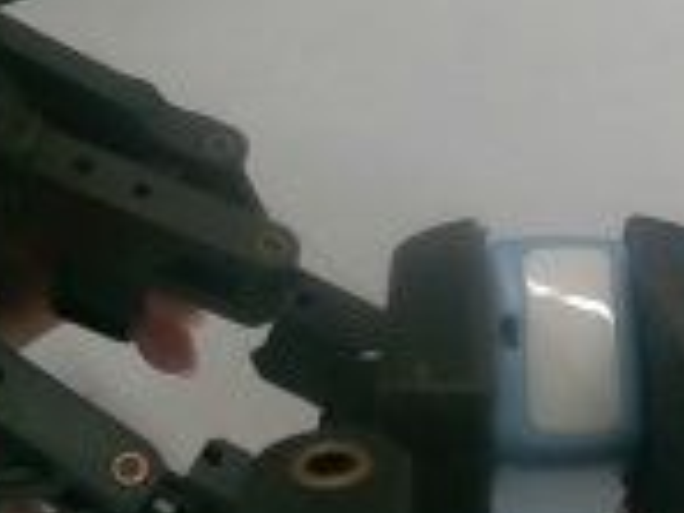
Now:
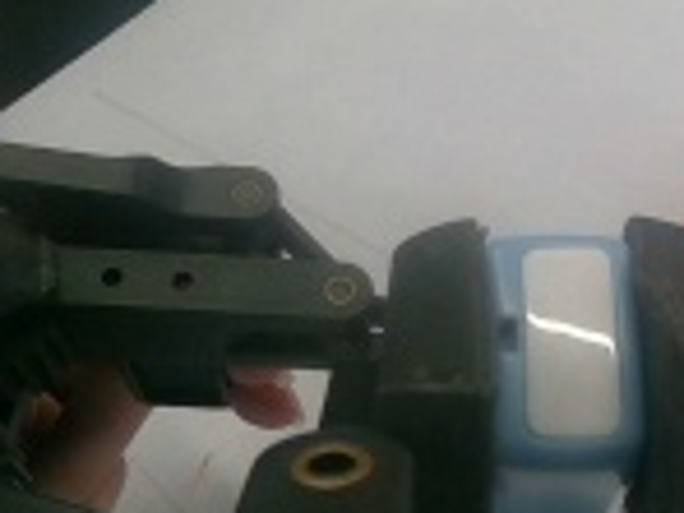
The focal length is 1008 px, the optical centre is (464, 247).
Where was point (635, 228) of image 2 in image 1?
on the gripper
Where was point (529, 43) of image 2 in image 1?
[489, 82]
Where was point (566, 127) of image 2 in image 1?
[503, 166]
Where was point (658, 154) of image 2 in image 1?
[580, 212]
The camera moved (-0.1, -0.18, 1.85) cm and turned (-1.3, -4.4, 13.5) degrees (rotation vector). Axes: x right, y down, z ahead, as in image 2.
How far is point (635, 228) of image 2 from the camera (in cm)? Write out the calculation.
Same point in image 1: it moves with the camera, so can't triangulate
Depth ~ 10.2 cm
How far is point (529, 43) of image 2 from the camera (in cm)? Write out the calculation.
Same point in image 1: (489, 82)
Lens distortion: small
Corrected for the turn = (489, 82) rotated by (1.3, 4.4, -13.5) degrees = (524, 48)
Shift in x = 524 - 529 = -5 px, too small to triangulate
Depth ~ 35.5 cm
